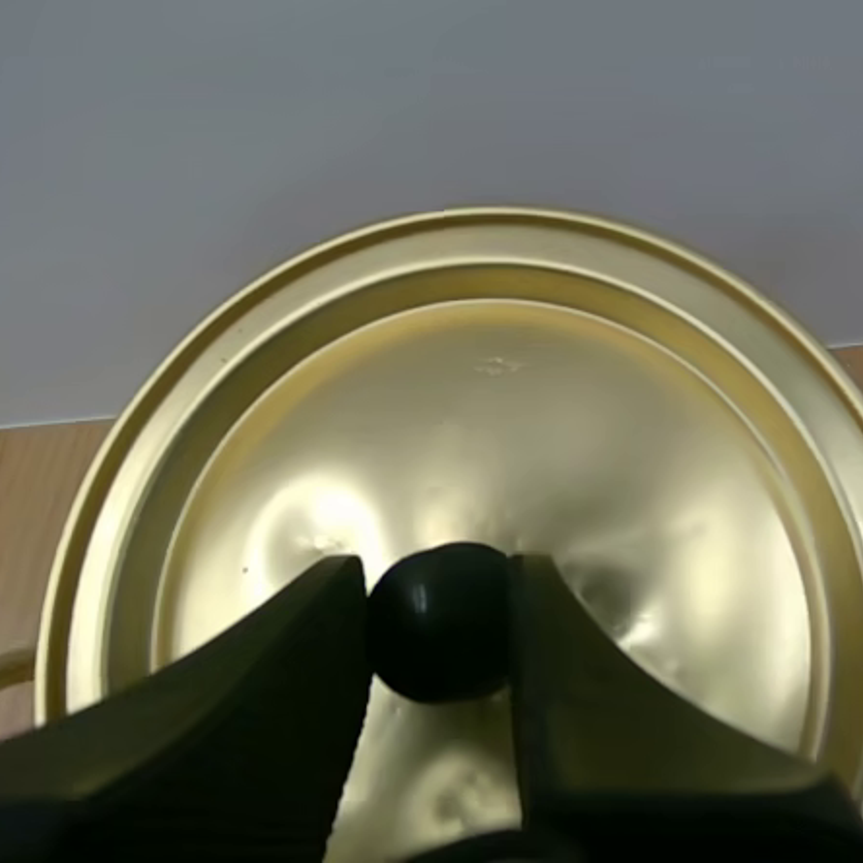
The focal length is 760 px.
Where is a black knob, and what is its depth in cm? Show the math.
Position in the image: (441, 625)
Opposite edges: (439, 545), (439, 703)
Size in the image = 703 - 545 = 158 px
Physical size: about 2.5 cm
Distance from the camera = focal length * physical size / size in the image = 760 * 2.5 / 158 = 12.0 cm
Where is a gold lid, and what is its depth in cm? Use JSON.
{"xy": [526, 400], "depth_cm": 15.0}
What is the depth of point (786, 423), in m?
0.139
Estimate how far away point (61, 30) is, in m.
0.156
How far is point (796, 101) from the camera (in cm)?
18.6
